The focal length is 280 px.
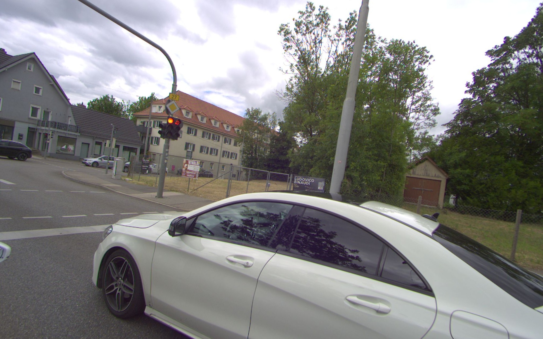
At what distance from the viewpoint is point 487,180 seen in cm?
2000

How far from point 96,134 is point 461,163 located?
42435 mm

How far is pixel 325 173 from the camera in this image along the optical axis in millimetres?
13523

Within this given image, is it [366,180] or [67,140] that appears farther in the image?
[67,140]

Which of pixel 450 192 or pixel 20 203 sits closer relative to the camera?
pixel 20 203

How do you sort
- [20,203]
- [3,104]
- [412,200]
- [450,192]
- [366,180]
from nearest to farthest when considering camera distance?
[20,203] → [366,180] → [412,200] → [450,192] → [3,104]

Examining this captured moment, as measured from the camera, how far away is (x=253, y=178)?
43589 millimetres

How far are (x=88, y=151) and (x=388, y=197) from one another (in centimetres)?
3940

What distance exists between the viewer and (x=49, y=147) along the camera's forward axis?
112 feet

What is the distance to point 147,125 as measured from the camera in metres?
51.8

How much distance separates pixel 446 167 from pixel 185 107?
4366 cm

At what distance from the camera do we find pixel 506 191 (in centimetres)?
1915

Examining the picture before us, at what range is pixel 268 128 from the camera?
44.9m

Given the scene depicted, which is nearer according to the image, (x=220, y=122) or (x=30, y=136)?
(x=30, y=136)

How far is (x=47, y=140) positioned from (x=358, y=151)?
35.4 metres

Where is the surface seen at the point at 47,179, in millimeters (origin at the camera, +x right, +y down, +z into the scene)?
(-10772, 101, 13320)

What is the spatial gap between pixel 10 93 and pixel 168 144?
20.6 m

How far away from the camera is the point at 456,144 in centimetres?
2150

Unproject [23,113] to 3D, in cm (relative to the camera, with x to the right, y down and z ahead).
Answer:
(-3095, -758, 3470)

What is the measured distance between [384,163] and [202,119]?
49551mm

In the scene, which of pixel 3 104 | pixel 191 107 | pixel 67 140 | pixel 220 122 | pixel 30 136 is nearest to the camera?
pixel 3 104

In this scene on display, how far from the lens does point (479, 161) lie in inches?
773

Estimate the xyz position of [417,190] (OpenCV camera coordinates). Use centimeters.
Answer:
(1140, 99, 2195)
